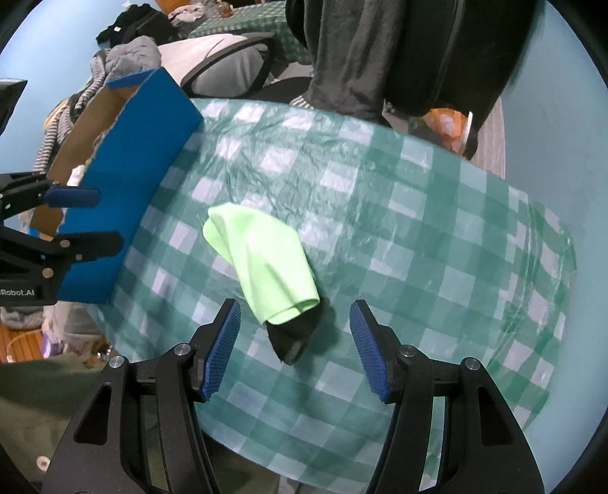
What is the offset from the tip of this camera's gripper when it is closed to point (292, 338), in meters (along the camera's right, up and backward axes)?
(-0.003, -0.032, -0.034)

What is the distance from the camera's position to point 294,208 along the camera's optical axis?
8.80 inches

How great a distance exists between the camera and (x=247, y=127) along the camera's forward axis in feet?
0.854

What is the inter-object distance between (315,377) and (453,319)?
135 millimetres

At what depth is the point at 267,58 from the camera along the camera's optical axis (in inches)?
20.67

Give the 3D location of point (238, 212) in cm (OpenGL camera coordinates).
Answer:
(-4.9, 3.0, -20.2)

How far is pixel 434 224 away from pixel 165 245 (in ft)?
0.951

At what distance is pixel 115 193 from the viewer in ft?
0.693

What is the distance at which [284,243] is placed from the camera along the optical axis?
174mm

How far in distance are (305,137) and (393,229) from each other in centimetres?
13.7

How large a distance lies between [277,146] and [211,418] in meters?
0.308

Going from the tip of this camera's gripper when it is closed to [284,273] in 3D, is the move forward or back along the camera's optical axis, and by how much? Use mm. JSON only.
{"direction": "forward", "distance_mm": 30}

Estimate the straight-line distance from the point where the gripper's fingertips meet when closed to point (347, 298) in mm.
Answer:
80

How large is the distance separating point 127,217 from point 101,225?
0.041 m

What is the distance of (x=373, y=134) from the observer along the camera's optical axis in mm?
224

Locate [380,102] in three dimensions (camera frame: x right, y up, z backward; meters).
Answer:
(0.185, 0.307, -0.409)

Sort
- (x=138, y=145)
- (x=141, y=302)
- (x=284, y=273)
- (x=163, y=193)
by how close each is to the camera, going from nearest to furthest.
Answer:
1. (x=284, y=273)
2. (x=138, y=145)
3. (x=141, y=302)
4. (x=163, y=193)

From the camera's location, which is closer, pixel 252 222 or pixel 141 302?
pixel 252 222

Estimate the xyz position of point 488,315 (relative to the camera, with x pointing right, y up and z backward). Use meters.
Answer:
(0.184, -0.066, -0.158)

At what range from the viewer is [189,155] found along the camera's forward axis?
27.1 cm

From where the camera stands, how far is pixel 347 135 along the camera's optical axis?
230 millimetres

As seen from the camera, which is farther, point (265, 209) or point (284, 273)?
point (265, 209)

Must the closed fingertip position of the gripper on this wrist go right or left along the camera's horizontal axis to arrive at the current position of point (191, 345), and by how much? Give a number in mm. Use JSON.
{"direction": "left", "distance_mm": 41}

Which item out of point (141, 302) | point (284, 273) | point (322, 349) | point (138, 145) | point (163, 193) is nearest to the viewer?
point (284, 273)

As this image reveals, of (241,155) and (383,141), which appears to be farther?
(241,155)

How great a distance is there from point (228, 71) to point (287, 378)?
1.205 meters

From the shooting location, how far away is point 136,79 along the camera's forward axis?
210 mm
